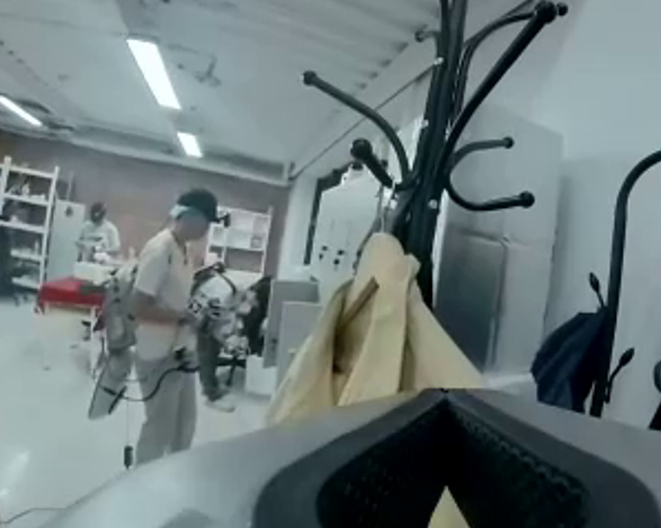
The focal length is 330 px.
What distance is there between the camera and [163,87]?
7.793ft

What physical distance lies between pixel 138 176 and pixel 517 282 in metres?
5.162

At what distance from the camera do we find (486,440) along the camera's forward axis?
0.078 meters

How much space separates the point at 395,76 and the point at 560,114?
1535 millimetres

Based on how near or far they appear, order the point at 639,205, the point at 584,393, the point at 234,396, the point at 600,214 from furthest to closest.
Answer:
the point at 234,396, the point at 600,214, the point at 639,205, the point at 584,393

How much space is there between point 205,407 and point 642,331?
10.198 feet

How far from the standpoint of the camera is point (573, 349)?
48.5 centimetres

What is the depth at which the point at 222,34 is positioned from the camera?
215.4cm

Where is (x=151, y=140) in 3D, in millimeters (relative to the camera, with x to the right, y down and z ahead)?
(-2619, -1660, 4622)

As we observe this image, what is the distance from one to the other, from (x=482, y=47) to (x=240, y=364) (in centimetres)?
358.4

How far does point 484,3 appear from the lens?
3.766 feet

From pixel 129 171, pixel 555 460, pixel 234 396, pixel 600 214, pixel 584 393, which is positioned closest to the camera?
pixel 555 460

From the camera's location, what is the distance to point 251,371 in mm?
3328

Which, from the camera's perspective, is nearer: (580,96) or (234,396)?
(580,96)

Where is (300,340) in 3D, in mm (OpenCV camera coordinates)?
(-97, 239, 1080)

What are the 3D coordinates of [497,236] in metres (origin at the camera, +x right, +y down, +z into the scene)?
(0.381, -0.060, 0.701)

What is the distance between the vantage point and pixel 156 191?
468.0cm

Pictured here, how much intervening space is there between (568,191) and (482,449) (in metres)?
1.003

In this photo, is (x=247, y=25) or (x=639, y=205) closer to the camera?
(x=639, y=205)

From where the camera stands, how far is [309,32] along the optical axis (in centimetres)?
196.7

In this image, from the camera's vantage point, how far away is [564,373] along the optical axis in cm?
47.5

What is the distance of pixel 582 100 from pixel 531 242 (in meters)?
0.526

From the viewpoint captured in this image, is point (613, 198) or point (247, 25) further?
point (247, 25)
